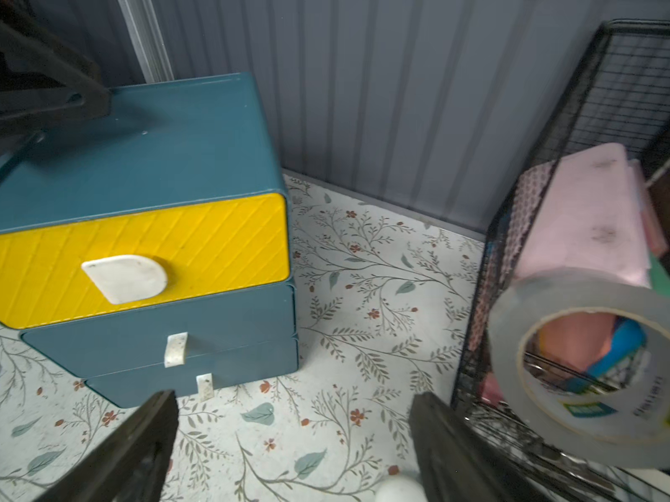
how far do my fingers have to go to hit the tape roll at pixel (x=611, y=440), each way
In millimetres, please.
Right 193 millimeters, down 90 millimeters, forward 44 millimeters.

